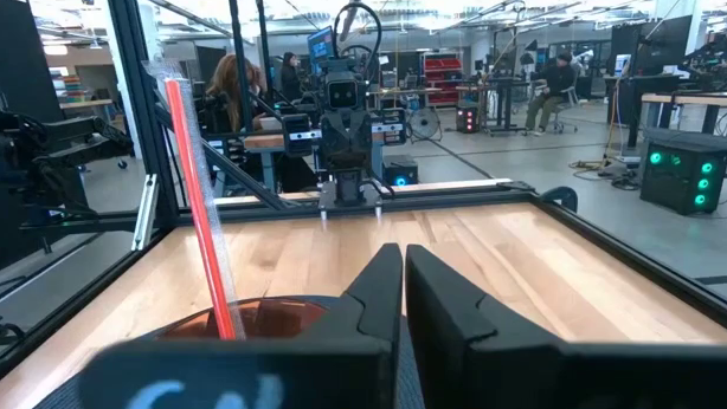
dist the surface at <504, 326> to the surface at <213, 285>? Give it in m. 0.125 m
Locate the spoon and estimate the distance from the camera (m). This image doesn't seem to have a spoon in it.
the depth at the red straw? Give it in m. 0.152 m
